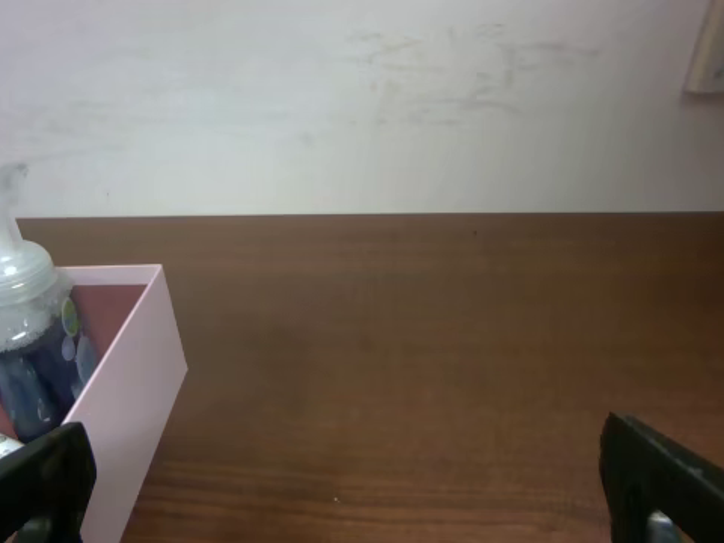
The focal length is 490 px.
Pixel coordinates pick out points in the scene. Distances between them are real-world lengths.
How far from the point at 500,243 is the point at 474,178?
9.9 centimetres

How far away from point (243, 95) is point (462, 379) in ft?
1.321

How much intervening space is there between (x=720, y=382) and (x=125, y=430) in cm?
39.7

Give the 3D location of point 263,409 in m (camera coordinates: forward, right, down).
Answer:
(0.335, -0.069, 0.096)

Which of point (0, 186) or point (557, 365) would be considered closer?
point (0, 186)

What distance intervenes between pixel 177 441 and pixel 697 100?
0.627 meters

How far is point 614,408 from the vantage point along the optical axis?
340 mm

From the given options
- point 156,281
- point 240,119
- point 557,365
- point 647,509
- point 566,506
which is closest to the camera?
point 647,509

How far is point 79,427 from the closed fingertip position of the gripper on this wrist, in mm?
46

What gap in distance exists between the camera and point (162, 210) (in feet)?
2.054

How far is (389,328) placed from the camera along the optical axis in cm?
41.6

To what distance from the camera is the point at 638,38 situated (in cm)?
53.1

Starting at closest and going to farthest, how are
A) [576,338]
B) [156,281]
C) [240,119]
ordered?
[156,281] < [576,338] < [240,119]

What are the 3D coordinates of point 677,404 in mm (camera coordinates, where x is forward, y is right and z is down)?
(343, 212, 90)

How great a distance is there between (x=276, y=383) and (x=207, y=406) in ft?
0.170

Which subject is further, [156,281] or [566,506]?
[156,281]

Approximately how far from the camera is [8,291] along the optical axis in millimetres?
248

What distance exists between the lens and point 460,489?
0.931 feet

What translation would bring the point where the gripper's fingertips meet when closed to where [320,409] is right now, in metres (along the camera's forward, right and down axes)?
(0.241, -0.022, 0.060)

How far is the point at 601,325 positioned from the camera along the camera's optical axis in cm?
42.2

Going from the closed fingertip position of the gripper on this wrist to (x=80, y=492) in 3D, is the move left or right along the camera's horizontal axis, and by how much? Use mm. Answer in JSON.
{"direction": "left", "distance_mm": 42}

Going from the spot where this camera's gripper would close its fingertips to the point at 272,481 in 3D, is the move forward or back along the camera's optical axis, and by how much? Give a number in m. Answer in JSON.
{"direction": "forward", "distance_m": 0.190}

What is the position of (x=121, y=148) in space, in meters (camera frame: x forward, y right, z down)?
(0.587, -0.299, -0.153)

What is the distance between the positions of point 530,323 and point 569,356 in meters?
0.046

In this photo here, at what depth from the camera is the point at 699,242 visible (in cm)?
55.4

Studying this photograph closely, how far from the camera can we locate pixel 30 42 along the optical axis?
1.729 feet

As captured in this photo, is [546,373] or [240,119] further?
[240,119]
